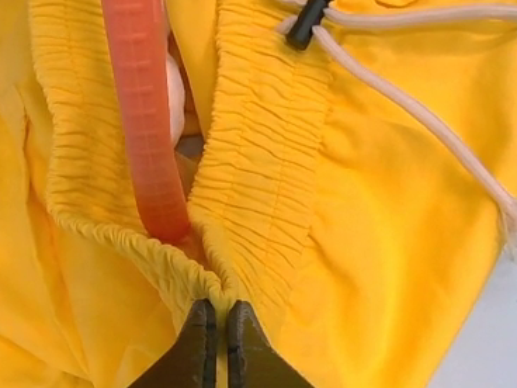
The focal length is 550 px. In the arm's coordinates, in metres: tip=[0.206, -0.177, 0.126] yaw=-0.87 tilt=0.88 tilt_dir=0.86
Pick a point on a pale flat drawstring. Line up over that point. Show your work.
Pale flat drawstring: at (423, 16)
Where the gripper would land: (253, 297)
Gap right in the picture ≈ 0.062 m
Gap up in the picture ≈ 0.105 m
Picture right, in the arm's axes = (cos(yaw), sin(yaw)) = (cos(-0.87), sin(-0.87)) = (0.645, -0.764)
Picture up, in the arm's axes = (-sin(yaw), cos(yaw)) = (0.764, 0.645)
Move = gap right × picture right + gap up × picture up = 0.062 × (0.645, -0.764) + 0.105 × (0.764, 0.645) = (0.120, 0.020) m
Goal = tip + move = (0.206, -0.177) + (0.120, 0.020) = (0.326, -0.157) m
Distance to move = √(0.120² + 0.020²) = 0.122 m
Already lined up (within 0.02 m)? 0.122 ≥ 0.02, so no
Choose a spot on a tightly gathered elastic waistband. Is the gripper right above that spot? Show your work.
Tightly gathered elastic waistband: at (269, 121)
Where the gripper would land: (253, 297)
Gap right in the picture ≈ 0.004 m
Gap up in the picture ≈ 0.066 m
Picture right, in the arm's axes = (cos(yaw), sin(yaw)) = (cos(-0.87), sin(-0.87)) = (0.645, -0.764)
Picture up, in the arm's axes = (-sin(yaw), cos(yaw)) = (0.764, 0.645)
Move = gap right × picture right + gap up × picture up = 0.004 × (0.645, -0.764) + 0.066 × (0.764, 0.645) = (0.053, 0.040) m
Goal = tip + move = (0.206, -0.177) + (0.053, 0.040) = (0.259, -0.137) m
Distance to move = √(0.053² + 0.040²) = 0.066 m
Lined up (within 0.02 m)? 0.066 ≥ 0.02, so no
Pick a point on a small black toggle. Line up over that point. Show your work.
Small black toggle: at (311, 16)
Where the gripper would land: (253, 297)
Gap right in the picture ≈ 0.021 m
Gap up in the picture ≈ 0.104 m
Picture right, in the arm's axes = (cos(yaw), sin(yaw)) = (cos(-0.87), sin(-0.87)) = (0.645, -0.764)
Picture up, in the arm's axes = (-sin(yaw), cos(yaw)) = (0.764, 0.645)
Move = gap right × picture right + gap up × picture up = 0.021 × (0.645, -0.764) + 0.104 × (0.764, 0.645) = (0.093, 0.051) m
Goal = tip + move = (0.206, -0.177) + (0.093, 0.051) = (0.299, -0.126) m
Distance to move = √(0.093² + 0.051²) = 0.106 m
Already lined up (within 0.02 m)? 0.106 ≥ 0.02, so no
